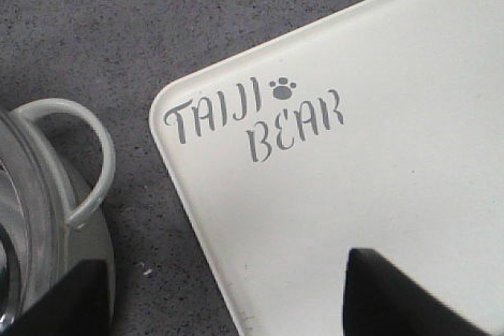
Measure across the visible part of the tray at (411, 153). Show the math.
Actual size ≈ 25.3 cm
Edges: (350, 9), (487, 329)
Apparent size = √((487 − 350)² + (329 − 9)²) = 348 px
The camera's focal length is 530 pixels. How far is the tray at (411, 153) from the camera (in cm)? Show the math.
Distance = focal length × actual size ÷ apparent size = 530 × 25.3 ÷ 348 = 38.5 cm
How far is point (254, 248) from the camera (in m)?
0.371
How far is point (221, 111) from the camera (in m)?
0.406
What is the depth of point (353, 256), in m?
0.114
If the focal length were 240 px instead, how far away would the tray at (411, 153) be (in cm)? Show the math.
Distance = focal length × actual size ÷ apparent size = 240 × 25.3 ÷ 348 = 17.4 cm
